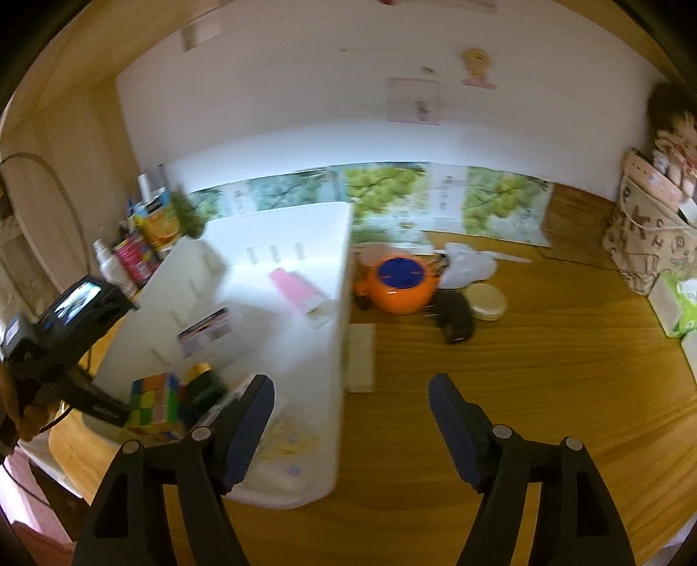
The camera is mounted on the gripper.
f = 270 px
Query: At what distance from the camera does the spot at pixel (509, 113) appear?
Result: approx. 26.6 cm
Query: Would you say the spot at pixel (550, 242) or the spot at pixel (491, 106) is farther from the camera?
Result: the spot at pixel (550, 242)
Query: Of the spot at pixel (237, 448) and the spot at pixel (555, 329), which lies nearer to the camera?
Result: the spot at pixel (237, 448)
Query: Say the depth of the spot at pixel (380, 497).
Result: approx. 17.2 cm
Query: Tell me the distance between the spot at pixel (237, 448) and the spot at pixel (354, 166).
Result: approx. 40.9 cm
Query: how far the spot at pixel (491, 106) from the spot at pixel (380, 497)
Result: approx. 48.0 cm
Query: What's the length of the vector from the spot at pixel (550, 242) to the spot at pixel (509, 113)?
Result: approx. 22.7 cm
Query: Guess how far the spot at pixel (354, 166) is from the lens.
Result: approx. 38.0 cm
